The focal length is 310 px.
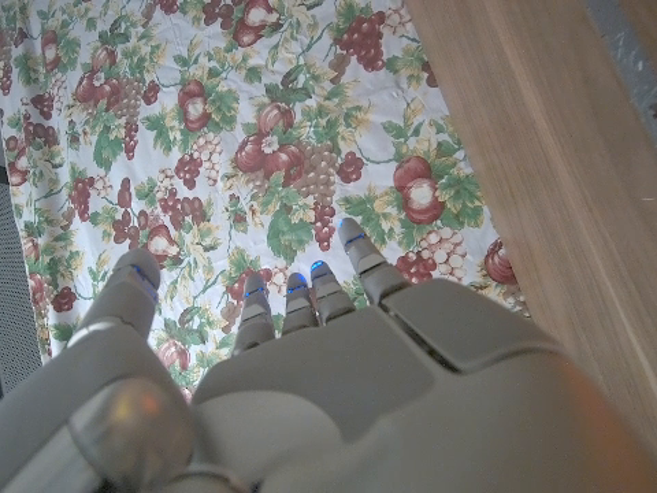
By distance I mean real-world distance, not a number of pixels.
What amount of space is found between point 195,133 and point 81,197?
278 mm

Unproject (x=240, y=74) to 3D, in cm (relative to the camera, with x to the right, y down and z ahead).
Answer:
(-16.1, -28.4, 53.9)

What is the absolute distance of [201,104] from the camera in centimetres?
54.3

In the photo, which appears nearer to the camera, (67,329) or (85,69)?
(67,329)

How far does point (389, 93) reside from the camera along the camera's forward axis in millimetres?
502

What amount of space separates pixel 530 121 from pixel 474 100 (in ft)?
0.334

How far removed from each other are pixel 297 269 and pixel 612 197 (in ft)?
1.146

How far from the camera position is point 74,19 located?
0.613 m

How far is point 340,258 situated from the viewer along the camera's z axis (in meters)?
0.484

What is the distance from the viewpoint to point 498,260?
466 mm

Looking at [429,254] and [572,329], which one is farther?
[429,254]

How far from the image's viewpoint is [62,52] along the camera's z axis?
1.998 ft

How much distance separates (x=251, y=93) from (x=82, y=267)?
45.6 centimetres

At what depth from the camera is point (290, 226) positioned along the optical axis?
0.499 m

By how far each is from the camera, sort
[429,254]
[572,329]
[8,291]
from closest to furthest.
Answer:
[572,329] → [429,254] → [8,291]

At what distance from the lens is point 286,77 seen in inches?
20.72

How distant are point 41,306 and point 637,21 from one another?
85.4cm

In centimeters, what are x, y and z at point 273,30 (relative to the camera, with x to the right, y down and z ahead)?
(-10.1, -34.9, 53.8)

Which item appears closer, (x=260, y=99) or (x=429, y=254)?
(x=429, y=254)

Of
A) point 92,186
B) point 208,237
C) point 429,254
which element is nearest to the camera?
point 429,254

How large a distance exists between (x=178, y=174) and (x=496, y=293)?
21.37 inches

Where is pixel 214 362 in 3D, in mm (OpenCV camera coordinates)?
(-193, 178, 487)

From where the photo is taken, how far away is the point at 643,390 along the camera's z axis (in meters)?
0.305
